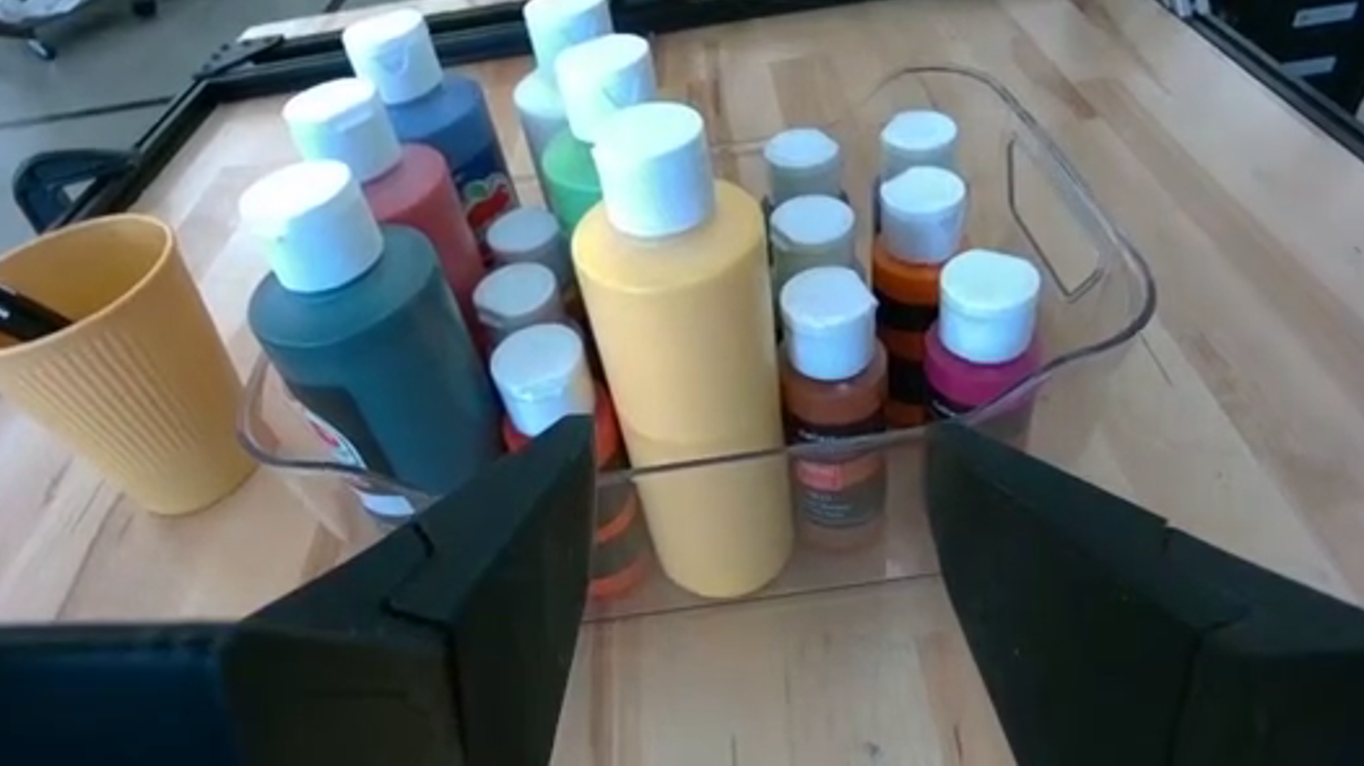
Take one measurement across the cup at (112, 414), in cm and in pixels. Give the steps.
Real size ≈ 11.9 cm
Endpoints: (33, 240), (156, 512)
Size in the image = sqrt((156 - 33)^2 + (512 - 240)^2) = 299 px
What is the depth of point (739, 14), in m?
0.665
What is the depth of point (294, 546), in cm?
32.9
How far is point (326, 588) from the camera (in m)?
0.064
